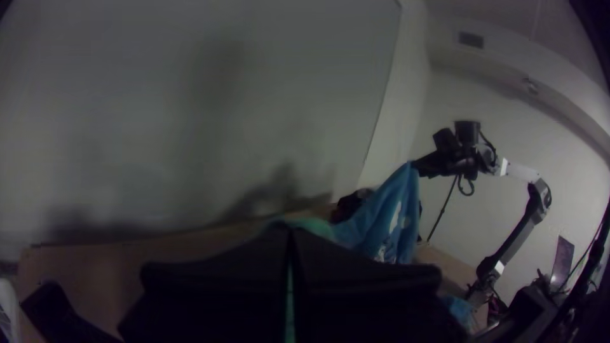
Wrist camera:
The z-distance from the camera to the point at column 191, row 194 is 59.8cm.
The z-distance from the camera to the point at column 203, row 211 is 65.0cm.
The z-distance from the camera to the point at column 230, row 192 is 69.6cm.
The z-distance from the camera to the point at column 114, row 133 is 38.5cm.
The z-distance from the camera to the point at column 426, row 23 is 128.4cm.
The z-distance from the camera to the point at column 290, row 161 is 83.2cm.
